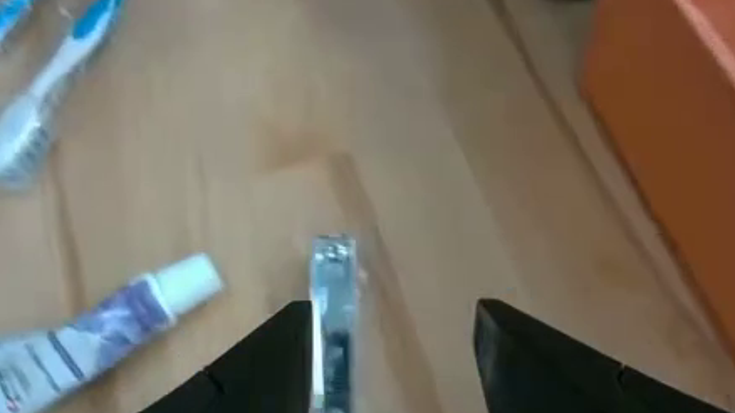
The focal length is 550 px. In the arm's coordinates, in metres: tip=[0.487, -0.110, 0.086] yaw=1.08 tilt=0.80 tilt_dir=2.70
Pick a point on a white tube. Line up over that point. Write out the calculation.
White tube: at (71, 350)
Going straight down, the gripper lands at: (395, 403)
Gap right in the picture ~ -0.106 m
Gap up in the picture ~ 0.012 m
Picture right, in the arm's axes = (cos(yaw), sin(yaw)) = (cos(1.08), sin(1.08)) = (0.471, 0.882)
Picture up, in the arm's axes = (-sin(yaw), cos(yaw)) = (-0.882, 0.471)
Move = gap right * picture right + gap up * picture up = -0.106 * (0.471, 0.882) + 0.012 * (-0.882, 0.471) = (-0.061, -0.088) m
New position = tip + move = (0.487, -0.110) + (-0.061, -0.088) = (0.426, -0.198) m
Length of the move = sqrt((-0.061)**2 + (-0.088)**2) = 0.107 m
Lined up to begin with (within 0.02 m)? 0.107 >= 0.02, so no
